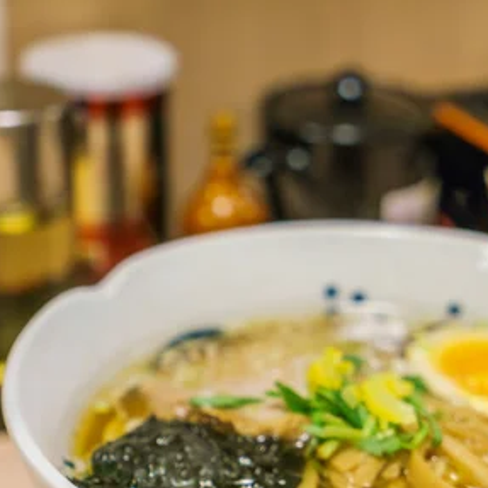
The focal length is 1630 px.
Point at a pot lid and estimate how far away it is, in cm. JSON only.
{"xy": [346, 113], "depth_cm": 87.8}
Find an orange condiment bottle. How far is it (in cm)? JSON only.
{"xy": [223, 187], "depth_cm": 87.7}
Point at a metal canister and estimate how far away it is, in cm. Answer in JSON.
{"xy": [5, 206], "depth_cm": 80.0}
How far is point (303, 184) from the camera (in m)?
0.875
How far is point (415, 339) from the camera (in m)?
0.790
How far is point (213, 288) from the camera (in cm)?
78.4
